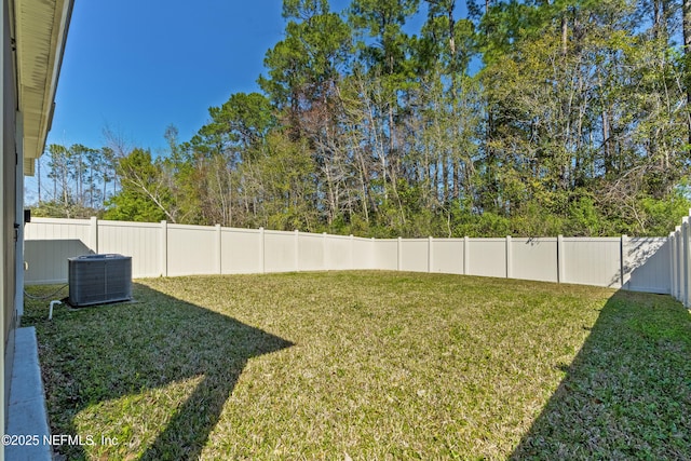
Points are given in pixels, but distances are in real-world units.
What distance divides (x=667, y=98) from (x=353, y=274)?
10919mm

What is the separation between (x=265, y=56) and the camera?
782 inches

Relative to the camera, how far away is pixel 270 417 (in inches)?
82.5

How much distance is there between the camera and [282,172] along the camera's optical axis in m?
18.0

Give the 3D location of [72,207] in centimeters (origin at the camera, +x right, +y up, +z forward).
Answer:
(-1475, 123, 1838)

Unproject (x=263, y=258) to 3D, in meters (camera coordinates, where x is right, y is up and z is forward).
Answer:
(-2.61, -0.90, 10.87)

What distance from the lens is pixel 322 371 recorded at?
2.79 meters

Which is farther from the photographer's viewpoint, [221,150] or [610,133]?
[221,150]

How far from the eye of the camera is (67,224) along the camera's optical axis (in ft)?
22.3

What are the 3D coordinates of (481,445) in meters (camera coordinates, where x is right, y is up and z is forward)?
(0.74, -1.18, 1.86)

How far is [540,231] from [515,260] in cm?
126

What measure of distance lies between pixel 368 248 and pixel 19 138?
12.6m

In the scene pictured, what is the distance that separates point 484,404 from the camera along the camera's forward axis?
2295 millimetres

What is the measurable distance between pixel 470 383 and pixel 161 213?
18.6 m

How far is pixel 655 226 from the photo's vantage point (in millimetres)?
9391

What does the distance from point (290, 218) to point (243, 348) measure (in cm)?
1441

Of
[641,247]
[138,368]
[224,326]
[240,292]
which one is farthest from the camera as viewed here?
[641,247]

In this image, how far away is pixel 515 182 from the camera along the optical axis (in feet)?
42.7

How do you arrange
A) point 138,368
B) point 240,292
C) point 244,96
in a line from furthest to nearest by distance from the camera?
point 244,96
point 240,292
point 138,368

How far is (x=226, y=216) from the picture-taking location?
1923 cm

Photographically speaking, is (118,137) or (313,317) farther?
(118,137)

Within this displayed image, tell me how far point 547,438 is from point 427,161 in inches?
584

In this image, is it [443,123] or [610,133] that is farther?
[443,123]
